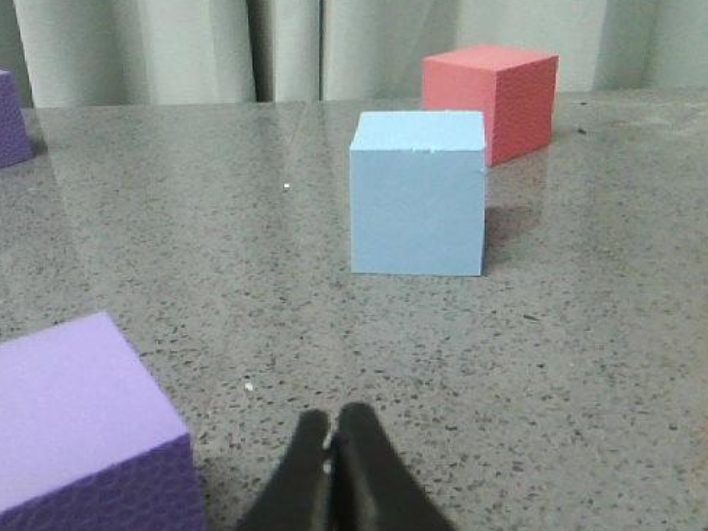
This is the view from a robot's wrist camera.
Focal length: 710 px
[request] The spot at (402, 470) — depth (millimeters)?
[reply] The spot at (402, 470) sits about 90 mm away.
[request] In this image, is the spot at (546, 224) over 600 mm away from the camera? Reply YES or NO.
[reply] NO
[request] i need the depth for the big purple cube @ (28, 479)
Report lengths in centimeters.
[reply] Maybe 13.7 cm.
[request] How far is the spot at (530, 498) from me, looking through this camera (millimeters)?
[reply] The depth is 208 mm.
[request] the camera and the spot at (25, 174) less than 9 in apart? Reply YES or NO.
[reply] NO
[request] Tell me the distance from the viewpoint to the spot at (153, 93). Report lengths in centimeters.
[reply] Somewhere near 63.1 cm.
